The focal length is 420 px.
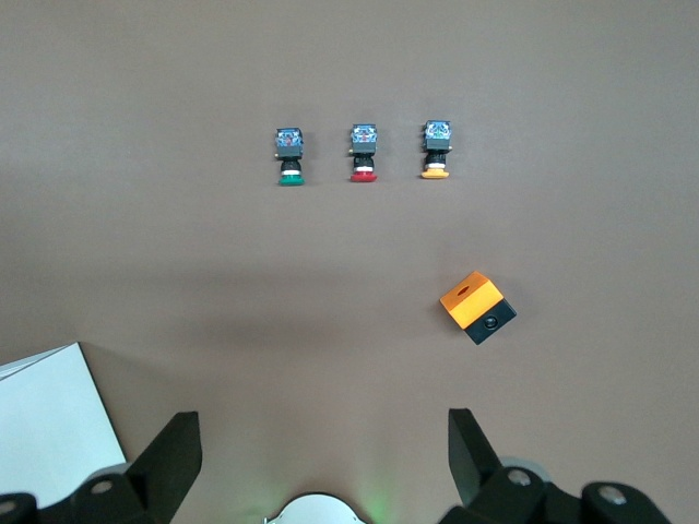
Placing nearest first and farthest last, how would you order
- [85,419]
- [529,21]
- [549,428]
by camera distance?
[529,21] → [85,419] → [549,428]

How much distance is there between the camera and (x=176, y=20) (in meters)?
0.602

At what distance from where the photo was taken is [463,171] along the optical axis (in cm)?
62.7

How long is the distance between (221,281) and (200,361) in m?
0.141

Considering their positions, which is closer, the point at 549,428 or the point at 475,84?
the point at 475,84

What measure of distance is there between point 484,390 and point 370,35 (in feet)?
1.867

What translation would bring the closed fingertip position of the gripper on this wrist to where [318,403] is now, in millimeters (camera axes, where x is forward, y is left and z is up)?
(530, 45, -170)

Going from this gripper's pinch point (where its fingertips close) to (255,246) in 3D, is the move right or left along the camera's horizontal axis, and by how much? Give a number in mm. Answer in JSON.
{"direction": "left", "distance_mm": 139}

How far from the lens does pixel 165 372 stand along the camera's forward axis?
69.0 centimetres

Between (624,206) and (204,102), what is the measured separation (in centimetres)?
64.4

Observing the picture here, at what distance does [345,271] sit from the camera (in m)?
0.656

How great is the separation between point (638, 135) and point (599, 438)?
0.482m

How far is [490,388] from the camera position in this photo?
68.1 cm

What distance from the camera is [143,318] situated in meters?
0.677

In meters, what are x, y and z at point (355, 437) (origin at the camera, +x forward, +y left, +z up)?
(0.702, -0.006, -0.289)

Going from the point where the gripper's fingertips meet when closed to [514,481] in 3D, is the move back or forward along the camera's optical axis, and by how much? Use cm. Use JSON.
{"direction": "back", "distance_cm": 6.1}

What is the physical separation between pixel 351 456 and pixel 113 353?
1.408ft

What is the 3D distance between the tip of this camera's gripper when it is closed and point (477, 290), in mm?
455

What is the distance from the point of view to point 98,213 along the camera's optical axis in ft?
2.135

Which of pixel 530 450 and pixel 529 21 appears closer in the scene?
pixel 529 21

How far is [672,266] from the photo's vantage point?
2.102 ft

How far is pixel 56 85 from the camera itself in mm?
621

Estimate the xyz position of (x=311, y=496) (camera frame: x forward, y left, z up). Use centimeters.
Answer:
(71.2, 6.8, -39.4)

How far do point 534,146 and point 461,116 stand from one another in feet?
0.385

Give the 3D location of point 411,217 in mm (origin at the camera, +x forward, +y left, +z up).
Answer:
(641, -89, 70)

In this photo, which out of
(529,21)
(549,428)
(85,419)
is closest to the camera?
(529,21)
